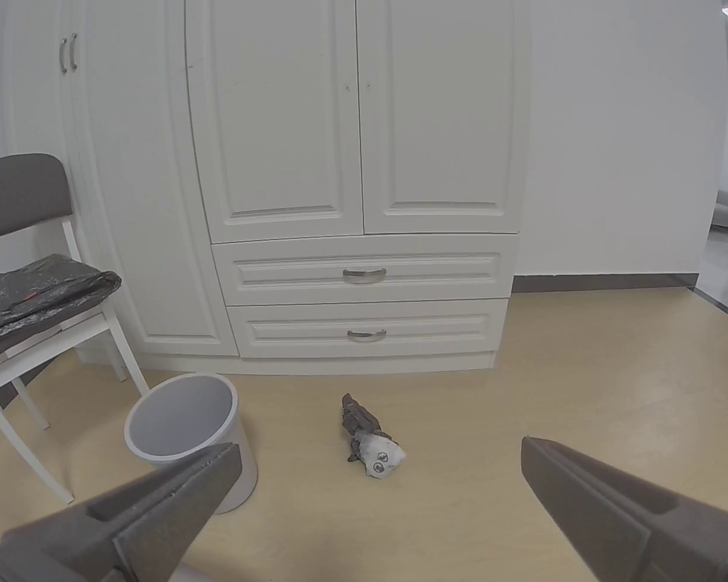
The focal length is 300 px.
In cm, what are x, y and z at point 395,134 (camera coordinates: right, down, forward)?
(6.8, -34.7, 63.0)

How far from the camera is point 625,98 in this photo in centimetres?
95.3

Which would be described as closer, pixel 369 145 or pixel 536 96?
pixel 369 145

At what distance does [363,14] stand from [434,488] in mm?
1029

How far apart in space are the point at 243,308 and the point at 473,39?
2.895ft

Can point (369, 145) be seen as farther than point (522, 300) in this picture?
No

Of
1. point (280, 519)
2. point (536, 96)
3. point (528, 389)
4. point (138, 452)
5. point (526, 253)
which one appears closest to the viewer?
point (138, 452)

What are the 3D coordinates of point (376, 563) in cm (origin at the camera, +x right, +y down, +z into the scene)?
(1.8, 49.6, 44.0)

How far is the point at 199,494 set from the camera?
6.3 cm

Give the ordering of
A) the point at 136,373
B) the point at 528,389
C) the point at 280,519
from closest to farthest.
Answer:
the point at 280,519
the point at 136,373
the point at 528,389

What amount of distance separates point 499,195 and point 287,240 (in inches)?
20.79

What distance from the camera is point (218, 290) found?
2.648 ft

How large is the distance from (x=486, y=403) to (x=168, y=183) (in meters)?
1.035

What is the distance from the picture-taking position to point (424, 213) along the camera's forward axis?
0.704 metres

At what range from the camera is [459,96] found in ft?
1.922

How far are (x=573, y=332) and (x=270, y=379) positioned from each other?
45.26 inches

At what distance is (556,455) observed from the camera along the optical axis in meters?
0.072

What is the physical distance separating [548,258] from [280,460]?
1.379 metres

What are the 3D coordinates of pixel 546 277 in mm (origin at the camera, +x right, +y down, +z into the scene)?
(889, -68, 1349)

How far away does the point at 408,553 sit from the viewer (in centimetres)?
45.4

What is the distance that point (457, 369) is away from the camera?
3.004ft

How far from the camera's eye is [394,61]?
22.02 inches
